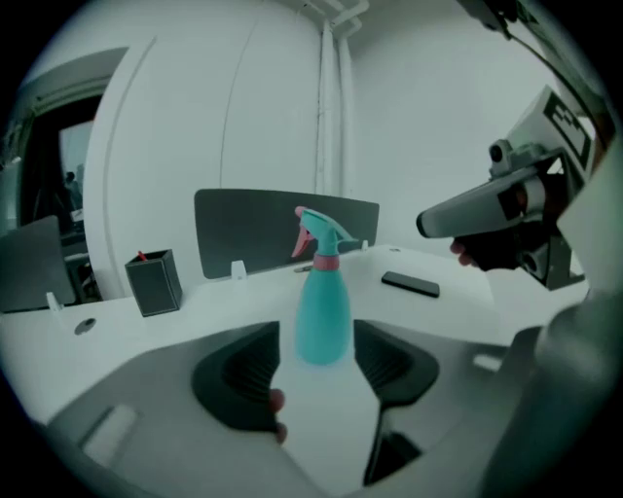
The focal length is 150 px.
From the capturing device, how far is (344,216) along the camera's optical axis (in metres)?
0.586

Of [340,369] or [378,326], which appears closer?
[378,326]

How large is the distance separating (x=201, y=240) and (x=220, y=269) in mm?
91

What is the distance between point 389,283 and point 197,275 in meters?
0.699

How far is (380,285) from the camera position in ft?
1.247

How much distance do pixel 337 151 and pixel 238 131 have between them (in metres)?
0.609

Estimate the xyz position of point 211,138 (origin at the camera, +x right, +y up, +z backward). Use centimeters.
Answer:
(-39.2, 42.3, -41.9)

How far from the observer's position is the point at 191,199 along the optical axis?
1.428 ft

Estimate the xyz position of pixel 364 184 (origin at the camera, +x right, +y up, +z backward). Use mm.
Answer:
(344, 429, -915)

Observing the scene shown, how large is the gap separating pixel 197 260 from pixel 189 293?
0.263m

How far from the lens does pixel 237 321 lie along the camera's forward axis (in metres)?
0.234

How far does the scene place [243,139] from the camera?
501mm

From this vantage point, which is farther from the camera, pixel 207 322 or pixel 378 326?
pixel 207 322

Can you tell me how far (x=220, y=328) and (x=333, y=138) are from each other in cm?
106.7

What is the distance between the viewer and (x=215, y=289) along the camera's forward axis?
12.77 inches

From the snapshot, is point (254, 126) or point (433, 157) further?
point (433, 157)

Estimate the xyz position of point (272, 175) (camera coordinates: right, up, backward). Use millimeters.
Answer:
(-192, 337, -628)

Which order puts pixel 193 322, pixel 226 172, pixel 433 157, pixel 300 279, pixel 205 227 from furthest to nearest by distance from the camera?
1. pixel 433 157
2. pixel 226 172
3. pixel 300 279
4. pixel 205 227
5. pixel 193 322

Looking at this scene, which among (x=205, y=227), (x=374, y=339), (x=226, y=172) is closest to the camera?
(x=374, y=339)

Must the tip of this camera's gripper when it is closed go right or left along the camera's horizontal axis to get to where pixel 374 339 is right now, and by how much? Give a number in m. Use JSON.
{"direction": "right", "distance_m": 0.025}

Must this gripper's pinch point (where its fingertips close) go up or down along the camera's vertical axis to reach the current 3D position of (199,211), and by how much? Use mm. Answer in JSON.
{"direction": "up", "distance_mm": 139}

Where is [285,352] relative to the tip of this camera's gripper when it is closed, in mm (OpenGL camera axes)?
(-48, -98, -73)

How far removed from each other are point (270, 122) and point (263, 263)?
647mm

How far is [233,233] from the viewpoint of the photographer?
0.351 m

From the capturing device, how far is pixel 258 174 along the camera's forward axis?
0.585m

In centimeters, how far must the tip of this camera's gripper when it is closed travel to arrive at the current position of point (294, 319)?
17.2

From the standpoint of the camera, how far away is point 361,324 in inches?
3.30
